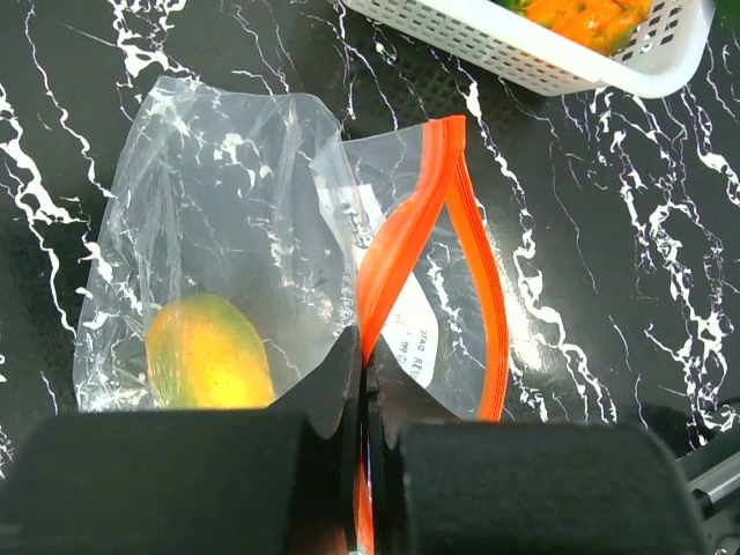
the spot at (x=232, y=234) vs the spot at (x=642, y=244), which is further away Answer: spot at (x=642, y=244)
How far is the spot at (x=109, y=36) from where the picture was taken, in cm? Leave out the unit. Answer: 30.5
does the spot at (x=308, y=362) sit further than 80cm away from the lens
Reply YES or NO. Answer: NO.
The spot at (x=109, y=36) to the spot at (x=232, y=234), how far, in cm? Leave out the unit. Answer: 15.7
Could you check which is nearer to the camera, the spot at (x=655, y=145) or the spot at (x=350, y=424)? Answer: spot at (x=350, y=424)
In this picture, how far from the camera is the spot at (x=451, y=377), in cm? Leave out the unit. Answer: 35.4
